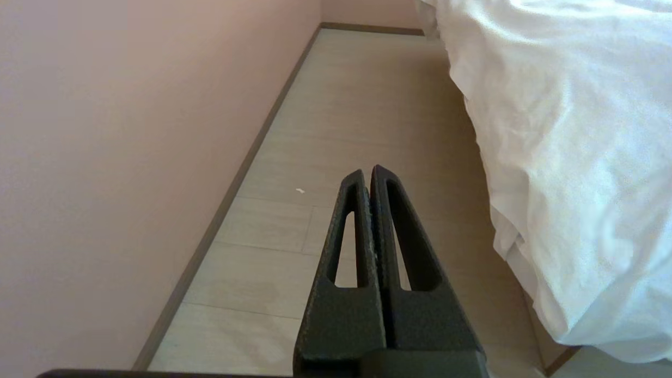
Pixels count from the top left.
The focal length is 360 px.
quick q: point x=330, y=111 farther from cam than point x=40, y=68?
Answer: yep
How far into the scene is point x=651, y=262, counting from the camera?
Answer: ~15.8 inches
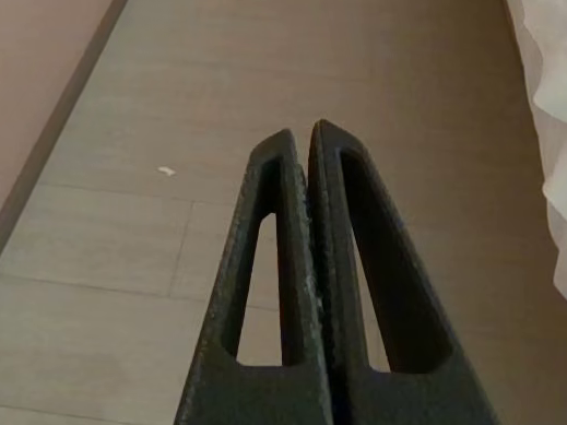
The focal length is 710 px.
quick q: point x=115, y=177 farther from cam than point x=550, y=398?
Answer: yep
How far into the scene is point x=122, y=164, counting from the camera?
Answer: ~44.9 inches
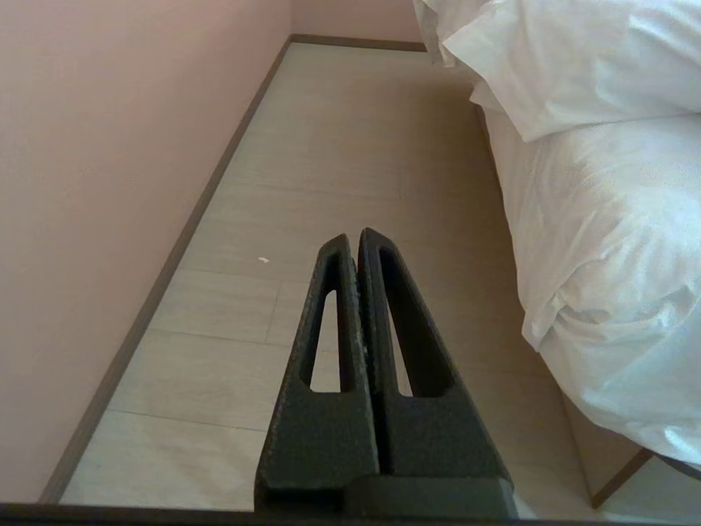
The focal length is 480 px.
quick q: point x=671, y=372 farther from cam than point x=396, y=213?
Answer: nope
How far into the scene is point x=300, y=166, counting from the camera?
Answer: ~56.4 inches
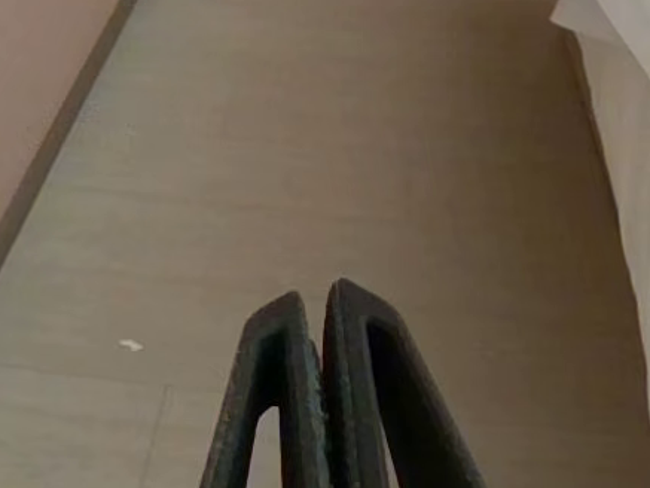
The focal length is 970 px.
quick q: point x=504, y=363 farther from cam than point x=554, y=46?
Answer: nope
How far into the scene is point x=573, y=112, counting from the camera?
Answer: ~64.5 inches
